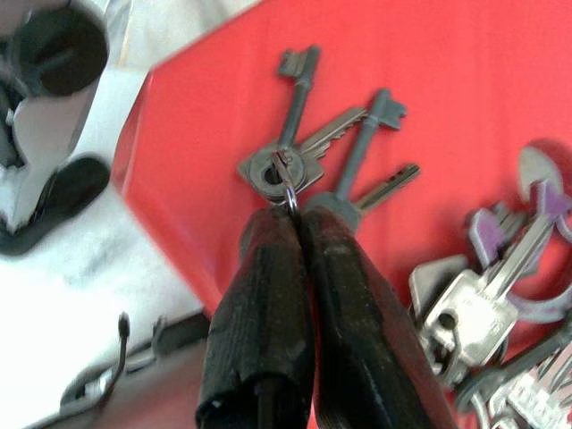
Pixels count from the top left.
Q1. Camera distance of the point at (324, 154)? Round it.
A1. 13 cm

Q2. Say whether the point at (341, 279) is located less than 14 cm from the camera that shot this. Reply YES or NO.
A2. YES

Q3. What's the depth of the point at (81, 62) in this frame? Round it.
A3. 31 cm

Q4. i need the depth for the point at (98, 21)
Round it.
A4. 31 cm

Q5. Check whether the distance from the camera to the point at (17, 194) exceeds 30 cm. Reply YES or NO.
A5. YES

